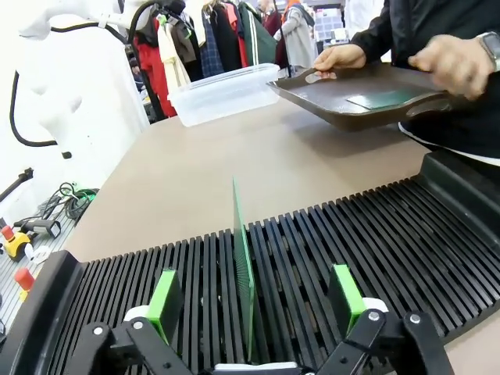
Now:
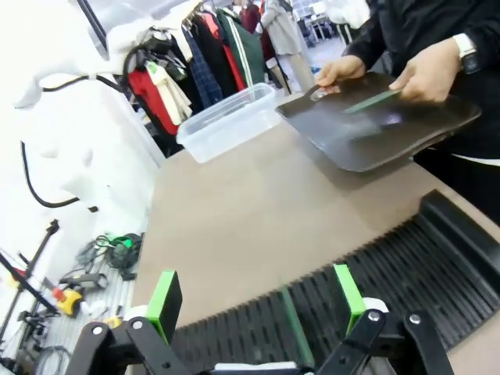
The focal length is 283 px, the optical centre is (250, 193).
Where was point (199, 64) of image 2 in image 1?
[210, 51]
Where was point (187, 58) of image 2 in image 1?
[200, 43]
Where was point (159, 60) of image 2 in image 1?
[170, 16]
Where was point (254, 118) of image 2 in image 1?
[251, 89]
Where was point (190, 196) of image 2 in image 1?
[165, 149]
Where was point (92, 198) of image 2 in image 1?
[69, 143]
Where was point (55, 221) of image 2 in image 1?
[30, 170]
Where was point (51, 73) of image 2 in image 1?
[63, 13]
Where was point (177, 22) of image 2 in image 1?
[199, 6]
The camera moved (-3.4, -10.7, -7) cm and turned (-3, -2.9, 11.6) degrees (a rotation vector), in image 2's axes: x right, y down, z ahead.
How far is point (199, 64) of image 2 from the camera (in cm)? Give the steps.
In image 1: (210, 51)
Lens distortion: too large to triangulate
Estimated depth: about 175.5 cm
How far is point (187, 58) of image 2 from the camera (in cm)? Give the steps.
In image 1: (200, 43)
Lens distortion: too large to triangulate
Estimated depth: about 174.2 cm
